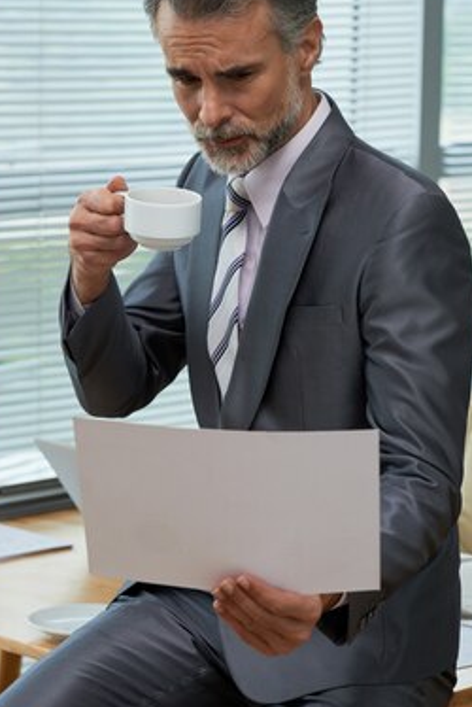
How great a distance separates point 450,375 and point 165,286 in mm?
481

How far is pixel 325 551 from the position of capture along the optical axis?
199 centimetres

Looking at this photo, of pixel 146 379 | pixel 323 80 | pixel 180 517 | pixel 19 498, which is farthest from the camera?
pixel 323 80

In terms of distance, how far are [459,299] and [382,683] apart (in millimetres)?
423

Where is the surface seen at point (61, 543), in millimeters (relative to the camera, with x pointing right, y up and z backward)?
(-246, -268, -2889)

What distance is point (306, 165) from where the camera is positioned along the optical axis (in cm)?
233

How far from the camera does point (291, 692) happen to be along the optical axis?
220 centimetres

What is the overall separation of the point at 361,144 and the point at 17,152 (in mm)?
1478

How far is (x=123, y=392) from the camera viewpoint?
2.45 metres

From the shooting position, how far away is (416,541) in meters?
2.13

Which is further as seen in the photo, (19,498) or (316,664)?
(19,498)

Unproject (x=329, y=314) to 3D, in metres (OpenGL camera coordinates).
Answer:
(0.10, 0.04, -2.27)

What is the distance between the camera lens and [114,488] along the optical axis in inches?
80.2

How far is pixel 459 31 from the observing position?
4489 mm

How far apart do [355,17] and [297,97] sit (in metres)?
2.02

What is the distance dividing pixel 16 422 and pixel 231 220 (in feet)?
4.89

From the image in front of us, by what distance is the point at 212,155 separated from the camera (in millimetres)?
2304

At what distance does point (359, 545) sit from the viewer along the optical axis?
6.48 ft

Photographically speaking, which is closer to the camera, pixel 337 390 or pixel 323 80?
pixel 337 390

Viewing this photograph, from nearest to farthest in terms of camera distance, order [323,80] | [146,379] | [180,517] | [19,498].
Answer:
[180,517] → [146,379] → [19,498] → [323,80]

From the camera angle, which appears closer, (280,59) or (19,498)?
(280,59)

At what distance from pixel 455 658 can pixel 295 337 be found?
0.40 m

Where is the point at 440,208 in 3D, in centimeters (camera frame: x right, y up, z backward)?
(23, 16, -227)
